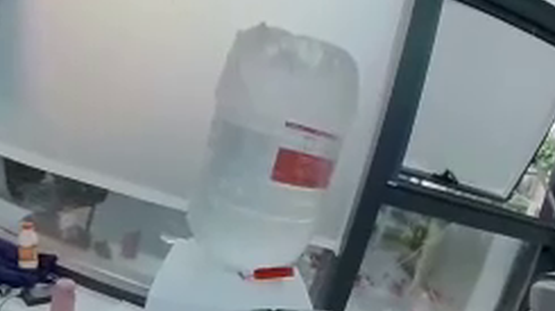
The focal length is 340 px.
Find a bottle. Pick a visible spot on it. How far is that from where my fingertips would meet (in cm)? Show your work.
Where the fingertips would meet: pixel (307, 300), depth ~ 11.0 cm
Bottle: pixel (272, 132), depth ~ 54.5 cm
Forward = object depth - fingertip depth = 54.5 - 11.0 = 43.5 cm
Right of the fingertips ~ -2.5 cm
Down from the fingertips ~ -7.0 cm
Distance = sqrt(forward**2 + right**2 + down**2) = sqrt(43.5**2 + (-2.5)**2 + (-7.0)**2) = 44.1 cm
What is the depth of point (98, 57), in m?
1.156
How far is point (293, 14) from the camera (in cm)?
116.8
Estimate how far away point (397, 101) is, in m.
1.105
